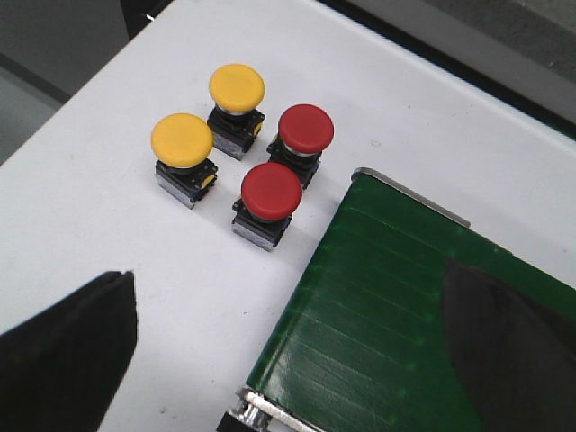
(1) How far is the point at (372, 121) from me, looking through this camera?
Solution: about 394mm
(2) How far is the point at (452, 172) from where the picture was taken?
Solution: about 386mm
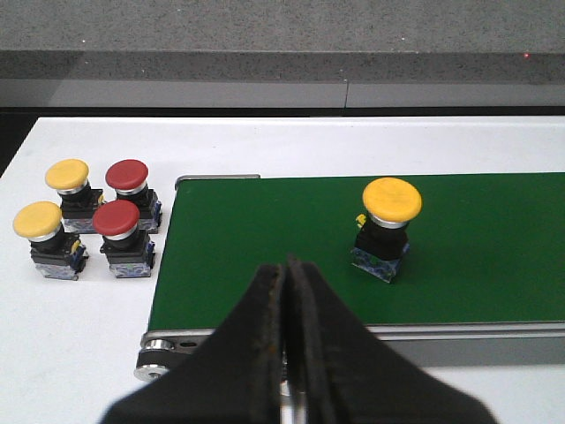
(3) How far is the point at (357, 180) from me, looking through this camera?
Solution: about 403mm
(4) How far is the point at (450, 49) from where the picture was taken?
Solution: about 513mm
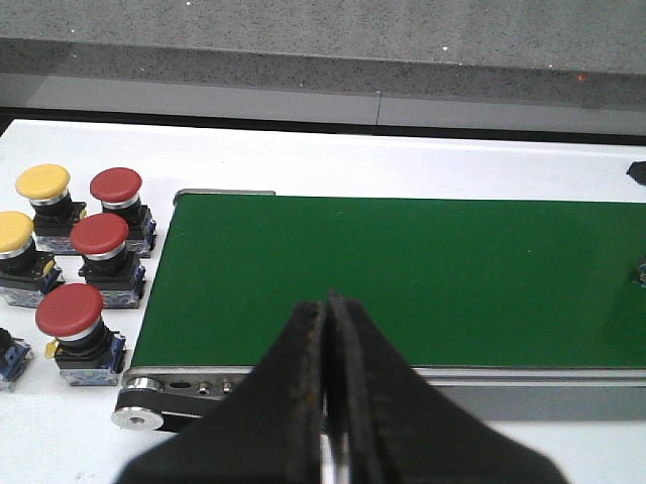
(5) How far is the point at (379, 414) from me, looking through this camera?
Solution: about 66mm
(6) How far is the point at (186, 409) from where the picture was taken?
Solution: about 275mm
